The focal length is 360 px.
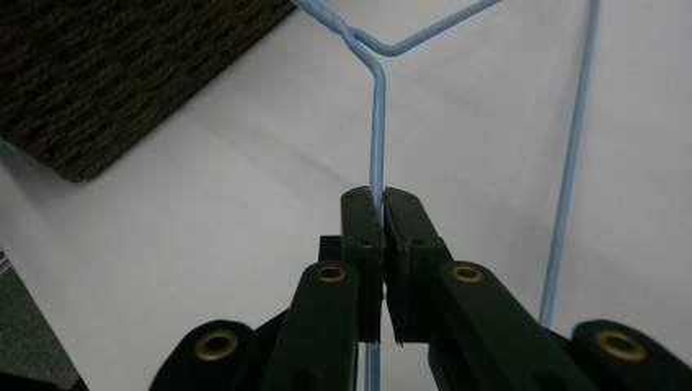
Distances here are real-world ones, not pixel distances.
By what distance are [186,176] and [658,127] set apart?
0.869ft

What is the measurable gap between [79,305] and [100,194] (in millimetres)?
72

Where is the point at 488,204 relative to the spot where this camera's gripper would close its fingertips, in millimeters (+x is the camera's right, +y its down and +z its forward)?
(63, -2, 66)

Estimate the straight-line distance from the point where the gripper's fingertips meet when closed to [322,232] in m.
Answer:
0.081

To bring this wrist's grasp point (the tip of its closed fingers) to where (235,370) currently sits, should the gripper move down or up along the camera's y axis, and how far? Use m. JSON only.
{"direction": "down", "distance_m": 0.018}

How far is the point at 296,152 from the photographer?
0.217m

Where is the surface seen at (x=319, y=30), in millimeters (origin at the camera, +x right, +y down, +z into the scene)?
(-20, -124, 265)

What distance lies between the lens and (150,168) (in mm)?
233

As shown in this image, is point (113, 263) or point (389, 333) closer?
point (389, 333)

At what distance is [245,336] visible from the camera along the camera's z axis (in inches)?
2.18

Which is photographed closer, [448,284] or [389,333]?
[448,284]

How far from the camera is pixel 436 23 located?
0.800ft

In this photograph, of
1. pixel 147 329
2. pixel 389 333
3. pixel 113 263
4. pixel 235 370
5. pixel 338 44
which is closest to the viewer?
pixel 235 370

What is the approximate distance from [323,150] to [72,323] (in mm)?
168

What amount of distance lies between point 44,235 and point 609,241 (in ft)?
1.042

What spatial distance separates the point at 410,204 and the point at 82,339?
19.6 centimetres

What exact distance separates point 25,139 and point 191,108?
9.4cm

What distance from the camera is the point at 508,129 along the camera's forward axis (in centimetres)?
19.6

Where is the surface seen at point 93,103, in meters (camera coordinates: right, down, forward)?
(-0.149, -0.054, 0.209)

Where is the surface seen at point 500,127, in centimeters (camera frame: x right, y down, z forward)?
(8.6, -3.8, 19.7)

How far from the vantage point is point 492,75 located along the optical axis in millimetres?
215

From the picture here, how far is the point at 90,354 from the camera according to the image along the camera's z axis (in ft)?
0.596

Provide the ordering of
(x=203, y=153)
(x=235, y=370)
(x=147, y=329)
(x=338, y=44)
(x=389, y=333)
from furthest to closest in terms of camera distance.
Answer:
(x=338, y=44), (x=203, y=153), (x=147, y=329), (x=389, y=333), (x=235, y=370)

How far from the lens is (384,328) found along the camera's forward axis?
0.162 metres

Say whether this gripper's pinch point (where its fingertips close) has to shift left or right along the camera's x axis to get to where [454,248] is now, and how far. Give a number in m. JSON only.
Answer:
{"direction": "right", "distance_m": 0.044}

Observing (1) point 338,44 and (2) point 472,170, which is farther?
(1) point 338,44

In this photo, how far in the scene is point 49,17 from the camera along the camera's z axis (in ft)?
0.574
